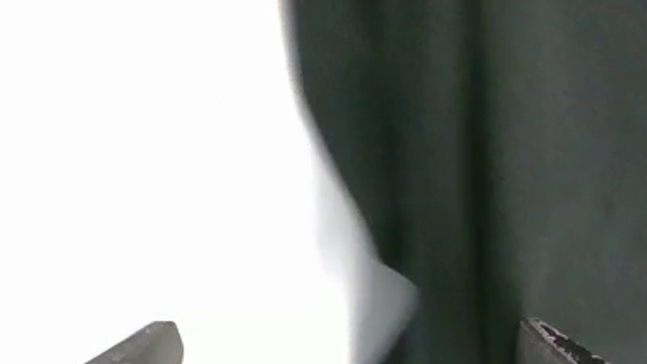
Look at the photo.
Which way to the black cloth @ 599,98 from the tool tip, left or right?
right
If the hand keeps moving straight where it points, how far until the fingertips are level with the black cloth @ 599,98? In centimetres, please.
6.0 centimetres
